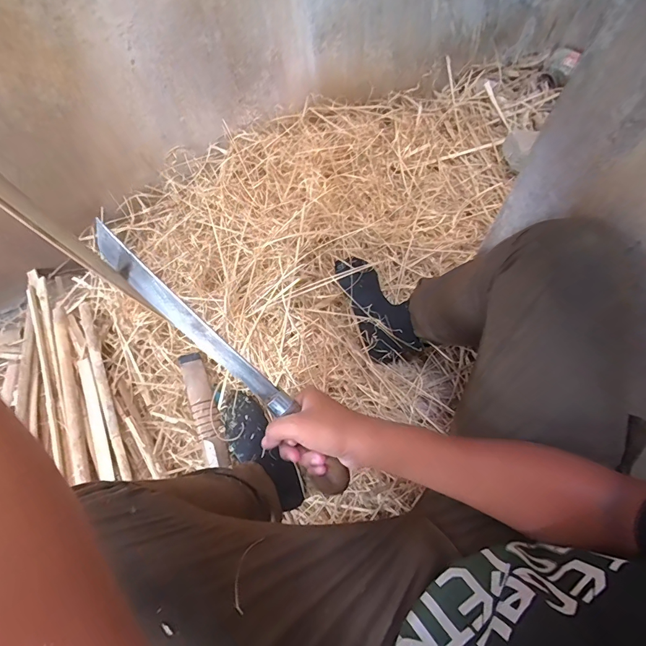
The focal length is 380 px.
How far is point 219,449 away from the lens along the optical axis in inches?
28.17

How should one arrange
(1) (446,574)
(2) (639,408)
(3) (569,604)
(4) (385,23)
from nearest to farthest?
(3) (569,604) < (1) (446,574) < (2) (639,408) < (4) (385,23)

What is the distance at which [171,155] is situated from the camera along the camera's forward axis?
0.82 meters

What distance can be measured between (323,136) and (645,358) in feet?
2.44

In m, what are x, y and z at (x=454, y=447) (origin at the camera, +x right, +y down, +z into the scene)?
(0.127, 0.120, 0.364)

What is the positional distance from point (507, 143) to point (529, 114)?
7.36 inches

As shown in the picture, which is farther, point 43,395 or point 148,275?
point 43,395

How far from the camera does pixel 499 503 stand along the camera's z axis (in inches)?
13.98

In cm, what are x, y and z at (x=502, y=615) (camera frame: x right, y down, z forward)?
(12.2, 19.9, 25.6)

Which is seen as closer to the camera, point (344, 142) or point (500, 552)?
point (500, 552)

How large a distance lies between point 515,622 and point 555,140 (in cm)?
47.5

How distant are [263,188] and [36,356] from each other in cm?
60.1

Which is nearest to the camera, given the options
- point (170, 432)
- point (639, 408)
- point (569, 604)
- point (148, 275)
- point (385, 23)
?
point (569, 604)

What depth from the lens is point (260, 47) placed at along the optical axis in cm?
77.6

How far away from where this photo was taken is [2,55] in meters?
0.58

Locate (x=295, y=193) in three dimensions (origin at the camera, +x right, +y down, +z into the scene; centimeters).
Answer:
(-6.0, -28.2, 82.4)

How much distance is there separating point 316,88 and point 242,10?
0.734ft

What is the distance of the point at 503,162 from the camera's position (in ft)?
3.13

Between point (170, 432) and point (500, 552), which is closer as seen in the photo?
point (500, 552)

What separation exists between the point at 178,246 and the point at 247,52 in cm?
42.6

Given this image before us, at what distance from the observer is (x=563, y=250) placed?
40.5cm

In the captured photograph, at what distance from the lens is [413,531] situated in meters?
0.40

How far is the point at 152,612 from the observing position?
29.4 centimetres
